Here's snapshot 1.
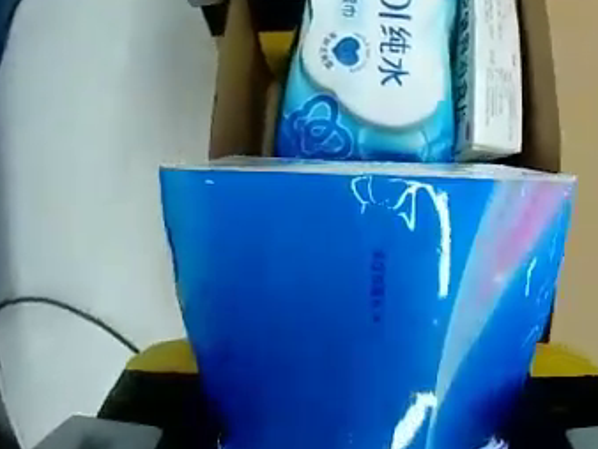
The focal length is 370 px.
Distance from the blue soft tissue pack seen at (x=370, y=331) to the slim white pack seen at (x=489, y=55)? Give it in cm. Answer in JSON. {"value_cm": 16.0}
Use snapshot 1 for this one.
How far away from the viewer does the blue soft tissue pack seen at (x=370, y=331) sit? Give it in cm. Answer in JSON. {"value_cm": 7.2}
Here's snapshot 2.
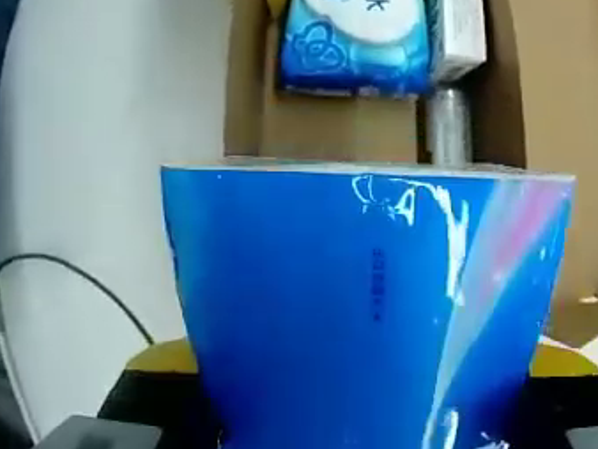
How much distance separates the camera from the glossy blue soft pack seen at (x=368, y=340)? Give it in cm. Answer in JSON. {"value_cm": 7.3}
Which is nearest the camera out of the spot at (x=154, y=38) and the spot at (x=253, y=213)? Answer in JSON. {"value": "spot at (x=253, y=213)"}
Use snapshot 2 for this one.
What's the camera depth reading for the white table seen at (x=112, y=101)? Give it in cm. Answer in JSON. {"value_cm": 27.0}
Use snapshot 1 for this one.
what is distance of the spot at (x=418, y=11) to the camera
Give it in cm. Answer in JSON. {"value_cm": 16.4}
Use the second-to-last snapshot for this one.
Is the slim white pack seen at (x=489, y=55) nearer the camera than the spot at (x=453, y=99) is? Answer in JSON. {"value": true}
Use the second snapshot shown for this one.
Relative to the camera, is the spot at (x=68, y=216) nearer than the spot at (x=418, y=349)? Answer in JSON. {"value": false}
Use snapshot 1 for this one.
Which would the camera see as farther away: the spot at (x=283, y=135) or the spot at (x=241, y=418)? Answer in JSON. {"value": "spot at (x=283, y=135)"}
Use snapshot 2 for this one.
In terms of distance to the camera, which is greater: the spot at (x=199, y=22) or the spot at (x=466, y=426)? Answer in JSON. {"value": "spot at (x=199, y=22)"}
